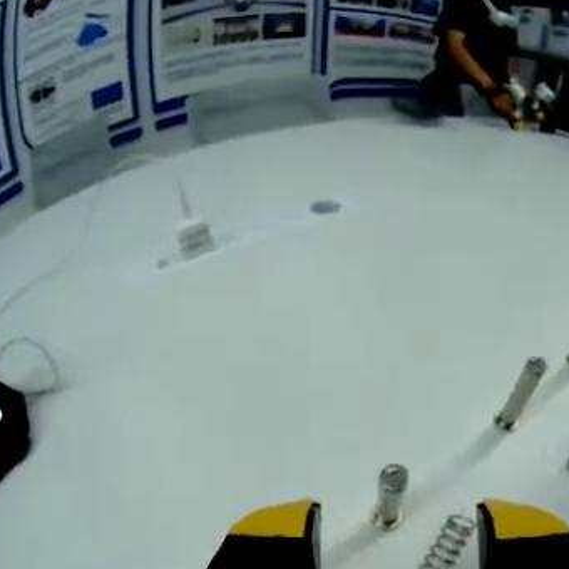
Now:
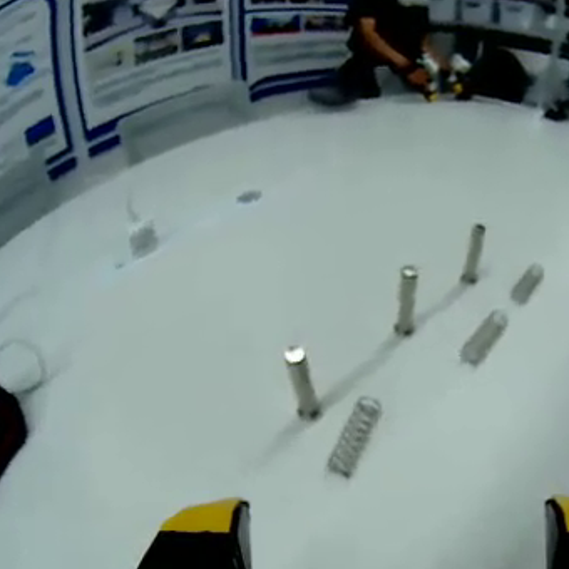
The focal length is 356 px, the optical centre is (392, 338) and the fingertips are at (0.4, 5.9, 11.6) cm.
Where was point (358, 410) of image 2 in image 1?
[448, 529]
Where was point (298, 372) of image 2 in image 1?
[389, 482]
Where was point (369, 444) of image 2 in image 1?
[456, 566]
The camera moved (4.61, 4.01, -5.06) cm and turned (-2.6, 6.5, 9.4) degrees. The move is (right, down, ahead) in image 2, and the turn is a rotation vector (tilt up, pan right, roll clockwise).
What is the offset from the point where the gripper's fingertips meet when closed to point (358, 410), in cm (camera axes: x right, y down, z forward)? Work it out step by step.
In image 1: (448, 529)
Lens distortion: too large to triangulate
Estimated depth ≈ 22.5 cm
Right of the camera ≈ -2.1 cm
Down from the camera ≈ 4.7 cm
From the fingertips = (right, down, depth) - fingertips = (-2.1, 4.7, 22.5) - (0.4, 5.9, 11.6) = (-2.5, -1.2, 10.9) cm
Between the fingers? no
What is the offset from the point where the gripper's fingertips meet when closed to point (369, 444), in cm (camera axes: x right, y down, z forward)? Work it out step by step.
In image 1: (456, 566)
Lens distortion: too large to triangulate
Estimated depth ≈ 21.0 cm
Right of the camera ≈ -1.4 cm
Down from the camera ≈ 6.5 cm
From the fingertips = (right, down, depth) - fingertips = (-1.4, 6.5, 21.0) - (0.4, 5.9, 11.6) = (-1.8, 0.6, 9.4) cm
Between the fingers? no
